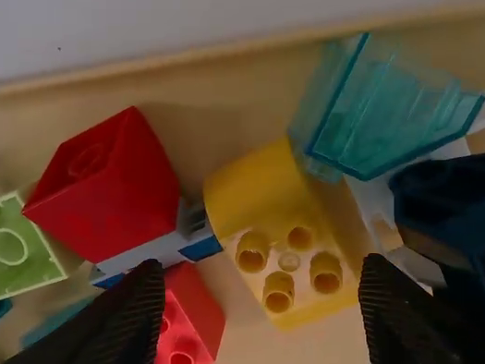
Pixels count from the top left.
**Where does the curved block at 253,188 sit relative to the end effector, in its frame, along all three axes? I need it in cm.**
Left 0.3 cm, up 1.3 cm and forward 2.2 cm.

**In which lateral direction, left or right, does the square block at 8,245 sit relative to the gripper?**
Left.

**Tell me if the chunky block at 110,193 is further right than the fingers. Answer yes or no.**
No.

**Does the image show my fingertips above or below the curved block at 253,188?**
Below.

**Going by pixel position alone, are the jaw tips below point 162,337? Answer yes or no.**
No.

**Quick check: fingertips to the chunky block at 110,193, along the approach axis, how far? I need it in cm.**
About 1.4 cm.

